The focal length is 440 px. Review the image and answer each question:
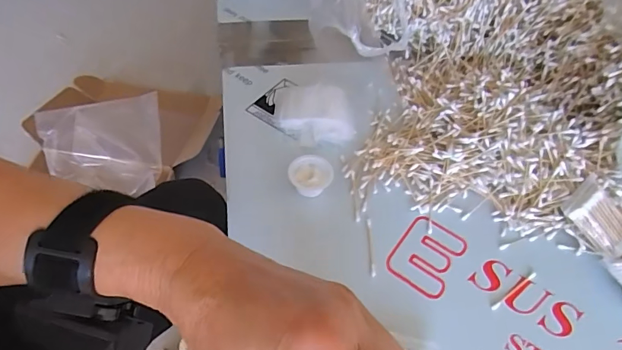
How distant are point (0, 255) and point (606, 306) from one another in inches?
21.98

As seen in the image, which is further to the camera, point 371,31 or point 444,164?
point 371,31

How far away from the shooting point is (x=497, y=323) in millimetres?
462

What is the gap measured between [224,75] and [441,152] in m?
0.347

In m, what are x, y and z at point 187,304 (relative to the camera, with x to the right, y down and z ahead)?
(-0.056, 0.059, 0.198)

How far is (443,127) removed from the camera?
58.2 centimetres

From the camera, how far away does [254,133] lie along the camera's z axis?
0.616 metres

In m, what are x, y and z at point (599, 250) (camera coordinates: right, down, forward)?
(0.336, 0.088, 0.507)

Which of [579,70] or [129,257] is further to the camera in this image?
[579,70]

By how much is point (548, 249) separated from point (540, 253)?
0.047 ft

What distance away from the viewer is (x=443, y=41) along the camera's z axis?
2.176 ft

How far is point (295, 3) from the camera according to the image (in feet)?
2.725

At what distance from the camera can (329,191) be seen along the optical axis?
0.545 m

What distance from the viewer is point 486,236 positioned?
523 millimetres

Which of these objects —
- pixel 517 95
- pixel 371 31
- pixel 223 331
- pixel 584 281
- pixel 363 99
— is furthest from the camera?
pixel 371 31

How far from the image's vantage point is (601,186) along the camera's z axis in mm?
515

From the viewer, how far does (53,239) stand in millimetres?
212

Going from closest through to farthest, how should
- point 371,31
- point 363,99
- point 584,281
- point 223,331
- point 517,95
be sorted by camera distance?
point 223,331
point 584,281
point 517,95
point 363,99
point 371,31

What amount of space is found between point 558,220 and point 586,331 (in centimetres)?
12.7

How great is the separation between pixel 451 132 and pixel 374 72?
0.181 metres

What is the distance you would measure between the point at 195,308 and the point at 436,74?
1.887 ft

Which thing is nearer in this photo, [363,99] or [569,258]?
[569,258]

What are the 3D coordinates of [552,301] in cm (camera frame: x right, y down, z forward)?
(26.7, 13.9, 48.2)
